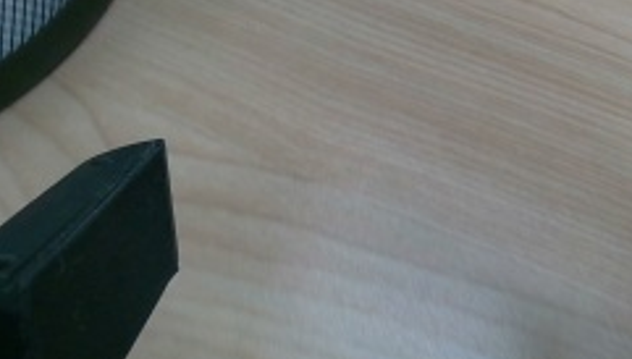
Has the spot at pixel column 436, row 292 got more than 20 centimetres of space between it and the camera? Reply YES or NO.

NO

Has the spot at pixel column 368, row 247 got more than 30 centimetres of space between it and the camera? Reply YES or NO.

NO

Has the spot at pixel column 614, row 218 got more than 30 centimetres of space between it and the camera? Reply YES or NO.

NO

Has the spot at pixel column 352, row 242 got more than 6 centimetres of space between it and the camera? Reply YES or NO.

YES

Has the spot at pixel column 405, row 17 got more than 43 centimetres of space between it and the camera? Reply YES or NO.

NO

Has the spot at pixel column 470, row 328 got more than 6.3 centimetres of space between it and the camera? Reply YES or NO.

YES

